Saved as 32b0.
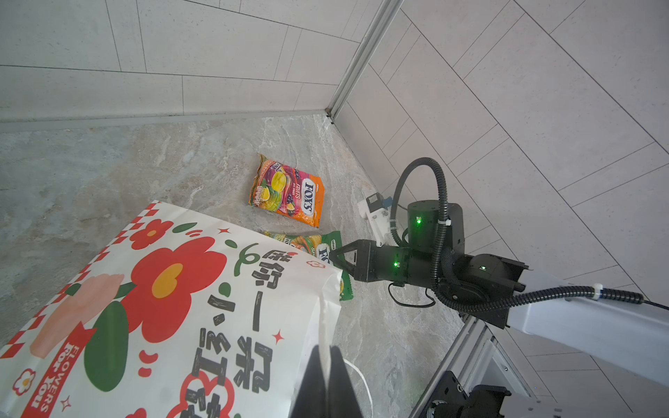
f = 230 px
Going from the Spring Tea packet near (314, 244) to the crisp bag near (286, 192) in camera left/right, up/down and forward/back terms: 0.07 metres to the left, 0.11 metres up and 0.02 metres forward.
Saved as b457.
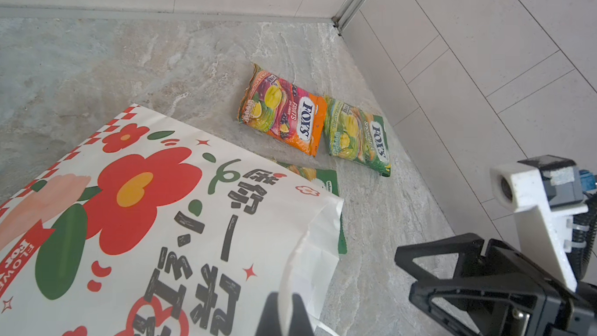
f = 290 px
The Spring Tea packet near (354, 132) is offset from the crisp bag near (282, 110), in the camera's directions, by 0.16 metres to the right, 0.04 metres down and 0.07 metres forward.
